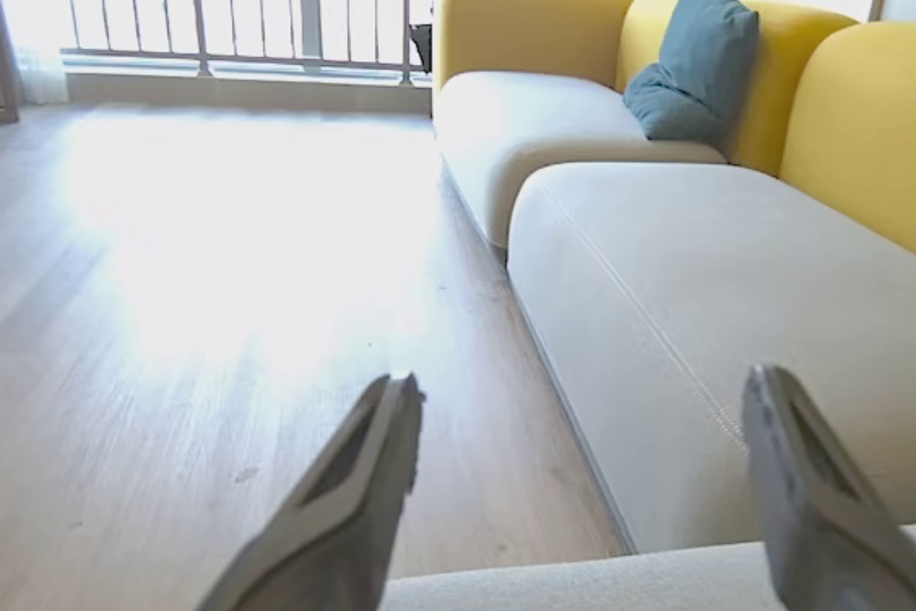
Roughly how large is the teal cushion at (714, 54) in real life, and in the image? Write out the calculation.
True span ≈ 32.7 cm
Edge pixels: (665, 140), (744, 4)
Span in pixels = √((744 − 665)² + (140 − 4)²) = 157 px
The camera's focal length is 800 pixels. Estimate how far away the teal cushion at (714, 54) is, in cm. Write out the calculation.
Distance = focal length × true span / span in pixels = 800 × 32.7 / 157 = 166.6 cm
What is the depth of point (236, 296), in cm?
167.0
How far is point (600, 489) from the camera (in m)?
1.179
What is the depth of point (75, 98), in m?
3.174
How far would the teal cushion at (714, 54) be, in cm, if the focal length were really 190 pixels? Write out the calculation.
Distance = focal length × true span / span in pixels = 190 × 32.7 / 157 = 39.6 cm
